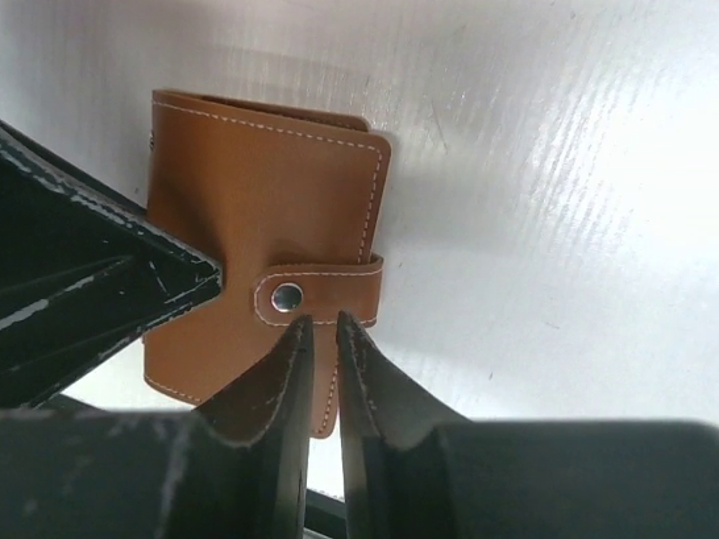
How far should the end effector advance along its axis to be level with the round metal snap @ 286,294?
14 mm.

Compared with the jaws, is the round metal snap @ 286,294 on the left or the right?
Left.

